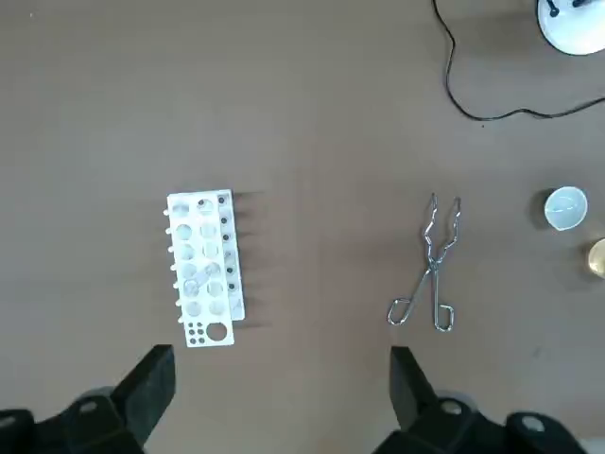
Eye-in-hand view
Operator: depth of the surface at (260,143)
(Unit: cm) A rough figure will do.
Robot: Maybe 58 cm.
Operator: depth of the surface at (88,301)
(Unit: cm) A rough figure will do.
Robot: Maybe 63 cm.
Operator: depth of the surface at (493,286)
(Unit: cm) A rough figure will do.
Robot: Maybe 61 cm.
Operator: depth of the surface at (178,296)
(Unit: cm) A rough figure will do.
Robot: Maybe 62 cm.
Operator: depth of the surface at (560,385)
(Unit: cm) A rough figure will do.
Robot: Maybe 64 cm.
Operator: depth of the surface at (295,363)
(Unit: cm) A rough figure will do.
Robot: Maybe 64 cm.
